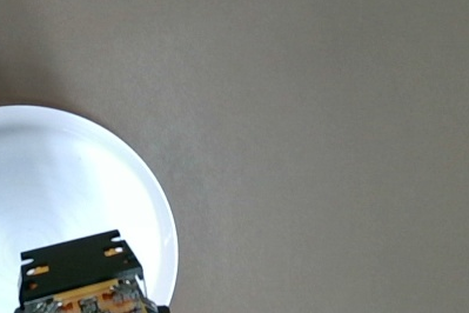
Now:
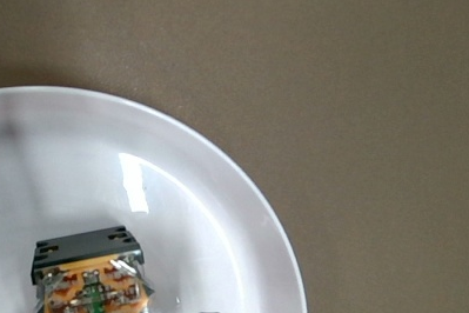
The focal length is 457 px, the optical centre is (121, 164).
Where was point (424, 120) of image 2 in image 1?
[257, 107]
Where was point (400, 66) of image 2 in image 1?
[236, 75]
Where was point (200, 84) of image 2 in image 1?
[108, 95]
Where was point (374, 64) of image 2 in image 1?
[219, 75]
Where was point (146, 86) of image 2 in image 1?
[75, 98]
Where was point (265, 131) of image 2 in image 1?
[151, 120]
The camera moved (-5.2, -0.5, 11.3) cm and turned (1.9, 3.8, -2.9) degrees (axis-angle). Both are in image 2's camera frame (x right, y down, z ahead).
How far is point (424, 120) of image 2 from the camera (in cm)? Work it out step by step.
Same point in image 1: (257, 107)
Lens distortion: small
Corrected for the turn = (257, 107) rotated by (-1.9, -3.8, 2.9) degrees = (226, 129)
Shift in x = 226 - 424 = -198 px
Pixels from centre = 226 - 121 = 105 px
Depth = (focal length · move right - pixels from centre · move ahead) / shift = (457 · (-5.2) - 105 · 11.3) / (-198) = (-2376.4 - 1186.5) / (-198) = -3562.9 / (-198) = 18.0 cm
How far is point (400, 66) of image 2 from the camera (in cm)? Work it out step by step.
Same point in image 1: (236, 75)
Lens distortion: small
Corrected for the turn = (236, 75) rotated by (-1.9, -3.8, 2.9) degrees = (208, 97)
Shift in x = 208 - 400 = -192 px
Pixels from centre = 208 - 121 = 87 px
Depth = (focal length · move right - pixels from centre · move ahead) / shift = (457 · (-5.2) - 87 · 11.3) / (-192) = (-2376.4 - 983.1) / (-192) = -3359.5 / (-192) = 17.5 cm
